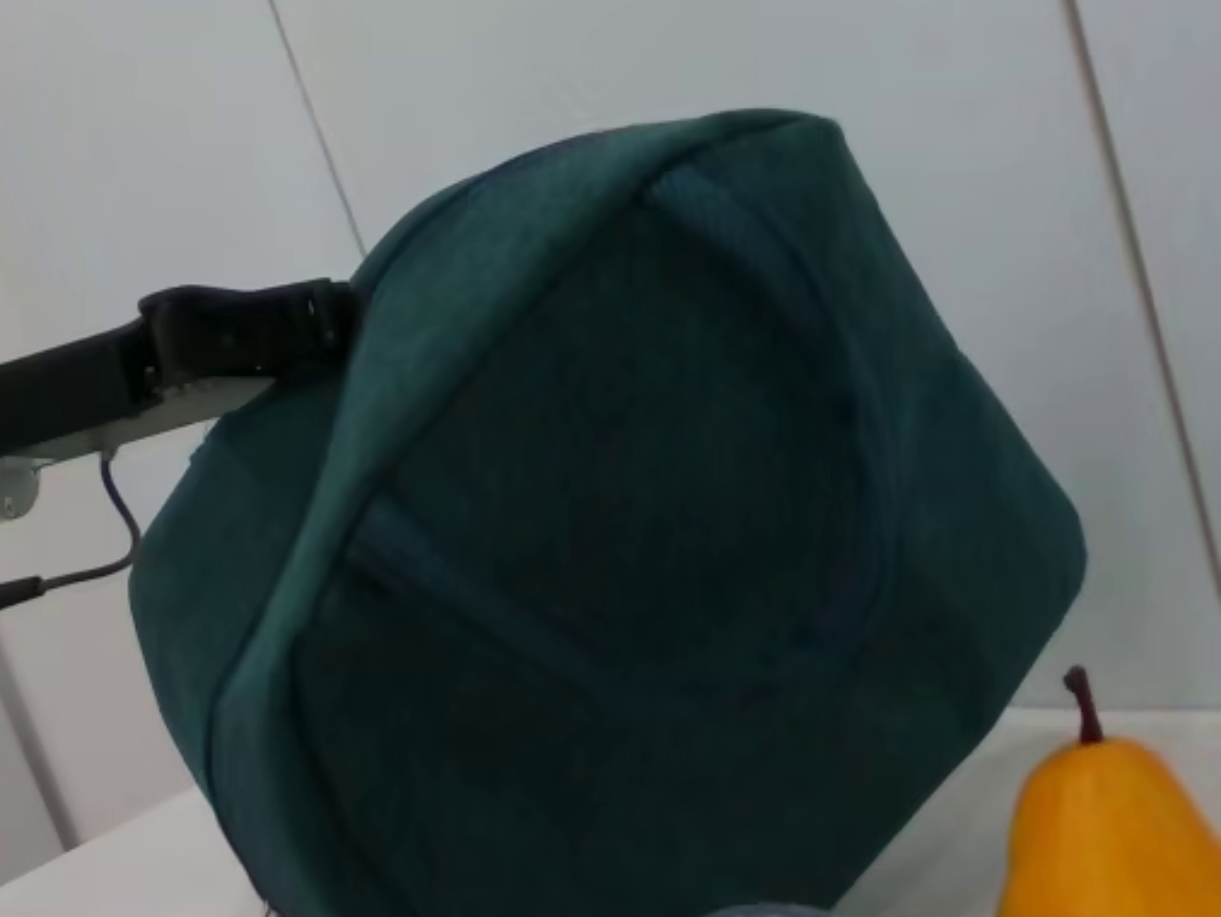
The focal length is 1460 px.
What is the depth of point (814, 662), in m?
0.357
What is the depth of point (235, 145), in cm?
75.0
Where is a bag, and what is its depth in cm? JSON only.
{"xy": [643, 606], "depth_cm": 34.0}
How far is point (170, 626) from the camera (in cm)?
38.1
